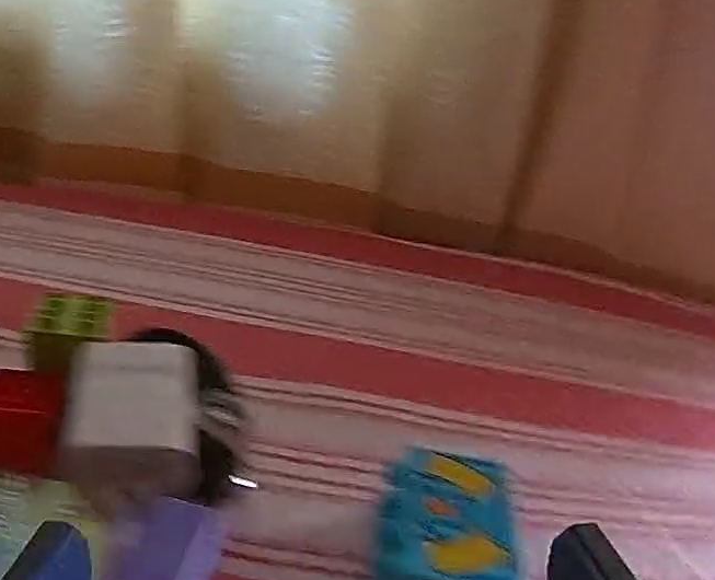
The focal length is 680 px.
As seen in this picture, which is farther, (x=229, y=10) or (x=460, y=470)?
(x=229, y=10)

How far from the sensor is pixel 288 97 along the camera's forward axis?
1.544ft

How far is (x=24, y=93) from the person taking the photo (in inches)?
18.37

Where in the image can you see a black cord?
(217,401)

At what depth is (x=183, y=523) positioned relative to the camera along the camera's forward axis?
16.2 centimetres

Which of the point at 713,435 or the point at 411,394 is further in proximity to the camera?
the point at 713,435

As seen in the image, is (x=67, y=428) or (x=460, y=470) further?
(x=460, y=470)

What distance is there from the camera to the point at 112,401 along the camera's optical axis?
7.64 inches

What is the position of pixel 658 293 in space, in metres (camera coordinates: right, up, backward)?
(0.264, 0.001, -0.549)

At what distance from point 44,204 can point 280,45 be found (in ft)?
0.678

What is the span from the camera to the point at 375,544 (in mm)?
223

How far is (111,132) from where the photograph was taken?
47.3 centimetres

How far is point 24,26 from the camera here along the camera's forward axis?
0.450 meters

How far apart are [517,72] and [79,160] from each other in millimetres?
335

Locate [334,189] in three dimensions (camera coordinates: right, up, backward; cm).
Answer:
(-1.7, 7.6, -50.5)

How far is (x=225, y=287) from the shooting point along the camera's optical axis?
0.385 m

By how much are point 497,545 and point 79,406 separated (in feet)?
0.441

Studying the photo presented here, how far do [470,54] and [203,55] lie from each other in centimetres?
19.3

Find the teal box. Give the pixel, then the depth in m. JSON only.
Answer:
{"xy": [448, 554], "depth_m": 0.183}
